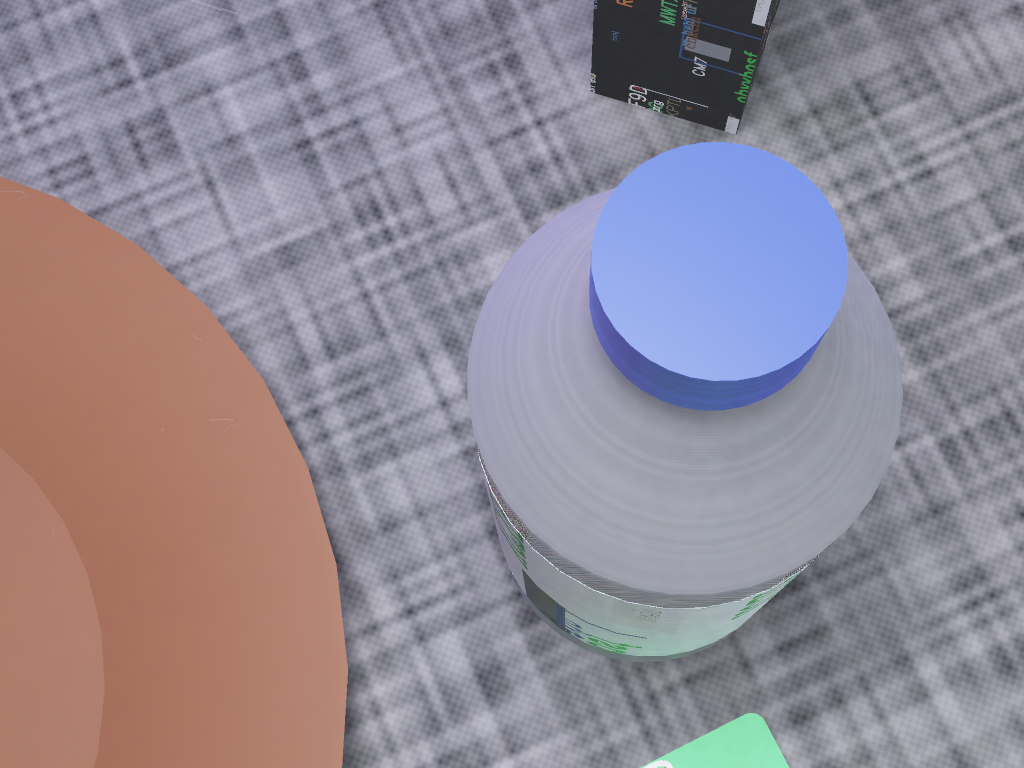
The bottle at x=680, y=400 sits 16.9 cm from the camera.
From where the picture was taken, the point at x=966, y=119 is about 34.2 cm away.
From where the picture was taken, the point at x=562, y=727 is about 30.5 cm away.
